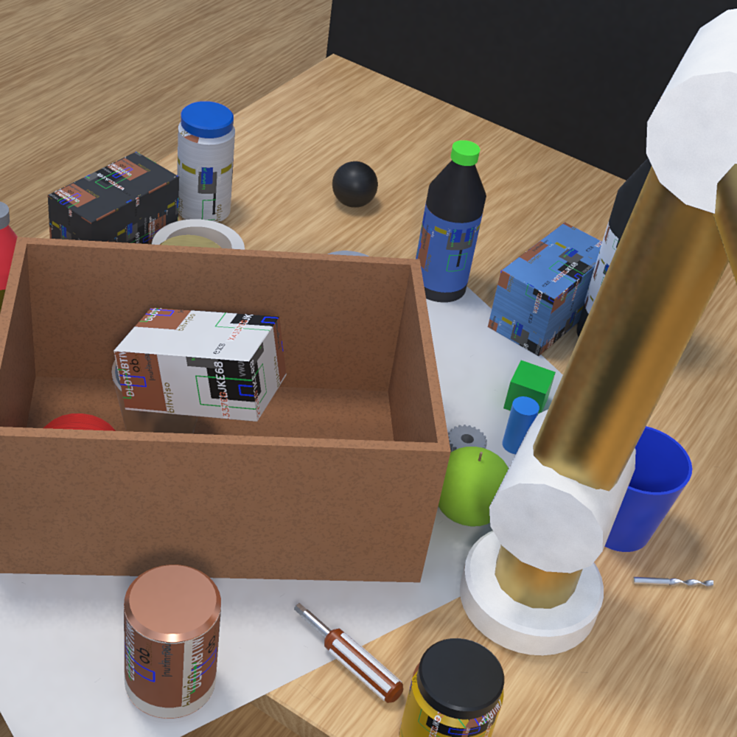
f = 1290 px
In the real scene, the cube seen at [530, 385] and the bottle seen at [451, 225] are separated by 0.7 ft, point to point.
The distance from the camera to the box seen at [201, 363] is 3.7 ft.
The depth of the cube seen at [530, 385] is 4.4 ft.
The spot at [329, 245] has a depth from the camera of 5.0 ft.
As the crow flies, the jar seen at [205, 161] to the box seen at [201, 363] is 1.4 ft.
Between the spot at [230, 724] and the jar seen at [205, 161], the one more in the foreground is the jar seen at [205, 161].
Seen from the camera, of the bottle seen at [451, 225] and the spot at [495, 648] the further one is the bottle seen at [451, 225].
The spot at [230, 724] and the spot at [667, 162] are 3.9 ft apart.
